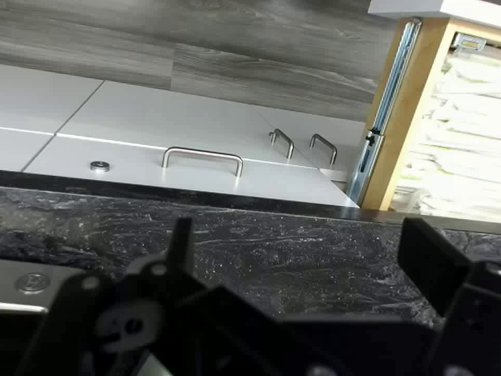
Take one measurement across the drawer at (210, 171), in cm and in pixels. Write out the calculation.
Physical size ≈ 41.3 cm
Endpoints: (40, 153), (336, 186)
Size in the image = √((336 − 40)² + (186 − 153)²) = 298 px
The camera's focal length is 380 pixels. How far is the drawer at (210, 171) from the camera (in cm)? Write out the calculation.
Distance from the camera = focal length × physical size / size in the image = 380 × 41.3 / 298 = 52.7 cm
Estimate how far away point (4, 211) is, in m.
0.37
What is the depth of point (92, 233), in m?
0.39
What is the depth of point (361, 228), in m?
0.44
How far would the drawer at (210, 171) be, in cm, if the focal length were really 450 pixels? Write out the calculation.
Distance from the camera = focal length × physical size / size in the image = 450 × 41.3 / 298 = 62.4 cm
